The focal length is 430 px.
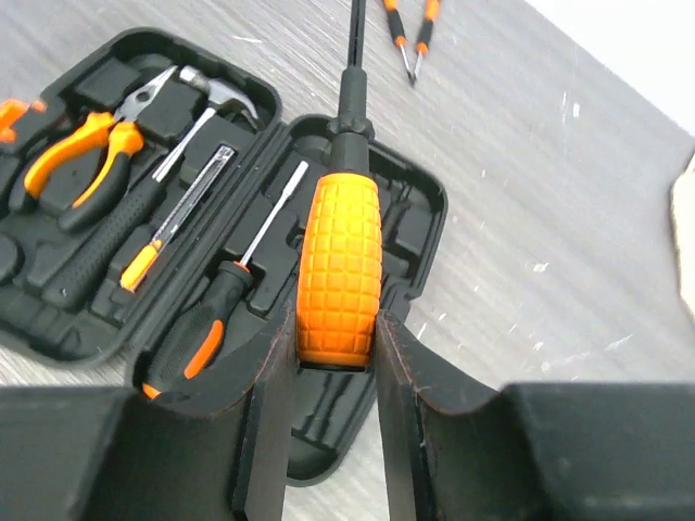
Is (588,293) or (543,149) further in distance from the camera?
(543,149)

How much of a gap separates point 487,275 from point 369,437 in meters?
0.17

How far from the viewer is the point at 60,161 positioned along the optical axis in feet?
0.96

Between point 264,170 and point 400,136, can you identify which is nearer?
point 264,170

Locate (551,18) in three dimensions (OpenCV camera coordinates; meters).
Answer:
(0.258, -0.303, 0.519)

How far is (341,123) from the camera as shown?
5.68 inches

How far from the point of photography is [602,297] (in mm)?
384

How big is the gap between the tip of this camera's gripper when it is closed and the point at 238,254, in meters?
0.16

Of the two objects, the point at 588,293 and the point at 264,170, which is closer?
the point at 264,170

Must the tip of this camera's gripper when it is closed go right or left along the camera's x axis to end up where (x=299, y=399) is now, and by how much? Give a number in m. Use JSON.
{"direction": "left", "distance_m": 0.024}

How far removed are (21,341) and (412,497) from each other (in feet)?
0.84

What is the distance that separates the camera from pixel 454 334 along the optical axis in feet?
1.11

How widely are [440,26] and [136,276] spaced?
16.20 inches

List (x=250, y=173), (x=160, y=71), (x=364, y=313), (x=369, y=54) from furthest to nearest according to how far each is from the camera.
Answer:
(x=369, y=54)
(x=160, y=71)
(x=250, y=173)
(x=364, y=313)

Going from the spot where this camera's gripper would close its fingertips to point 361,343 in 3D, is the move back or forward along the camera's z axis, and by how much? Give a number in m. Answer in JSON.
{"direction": "back", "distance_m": 0.019}

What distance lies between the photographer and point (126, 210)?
0.946 ft

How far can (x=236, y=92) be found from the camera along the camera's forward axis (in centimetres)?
34.3

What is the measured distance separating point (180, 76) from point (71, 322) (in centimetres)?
20.4

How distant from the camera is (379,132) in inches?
15.47

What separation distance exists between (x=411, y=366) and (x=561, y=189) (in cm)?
39.9

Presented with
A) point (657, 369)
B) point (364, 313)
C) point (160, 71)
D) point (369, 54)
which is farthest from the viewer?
point (369, 54)

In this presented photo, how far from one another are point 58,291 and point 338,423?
0.631 feet

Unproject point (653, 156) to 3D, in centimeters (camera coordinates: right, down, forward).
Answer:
(34.6, -12.0, 46.8)

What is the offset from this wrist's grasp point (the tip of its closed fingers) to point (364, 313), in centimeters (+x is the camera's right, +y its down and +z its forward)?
(0.9, -0.3, -1.9)

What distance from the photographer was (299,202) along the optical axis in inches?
12.90

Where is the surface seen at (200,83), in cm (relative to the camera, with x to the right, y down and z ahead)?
(-11.3, -14.6, 33.8)

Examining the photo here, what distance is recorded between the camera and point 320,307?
0.424 feet
